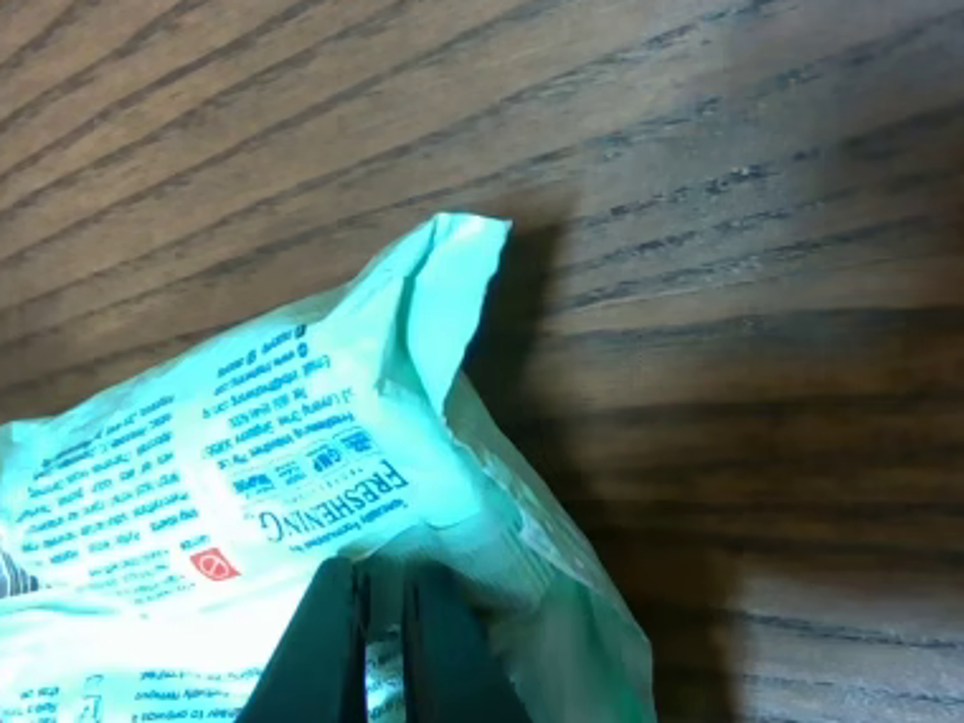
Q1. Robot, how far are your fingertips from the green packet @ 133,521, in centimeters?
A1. 3.7cm.

